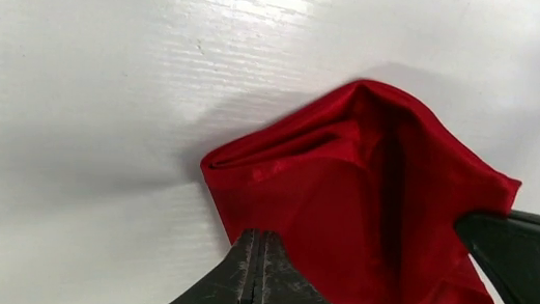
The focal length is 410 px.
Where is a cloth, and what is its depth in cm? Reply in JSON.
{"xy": [363, 184], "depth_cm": 19.5}
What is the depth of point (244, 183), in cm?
16.6
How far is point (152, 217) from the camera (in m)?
0.166
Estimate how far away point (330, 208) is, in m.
0.193
